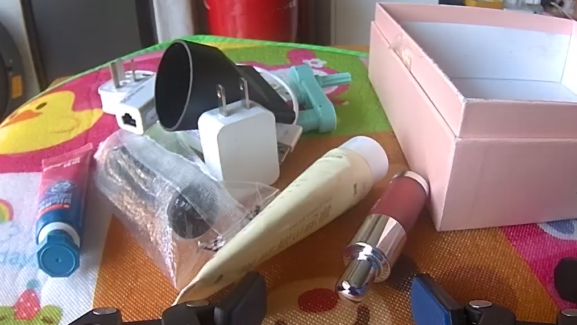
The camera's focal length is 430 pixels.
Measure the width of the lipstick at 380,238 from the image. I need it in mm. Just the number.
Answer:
20
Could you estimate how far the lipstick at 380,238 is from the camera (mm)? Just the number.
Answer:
171
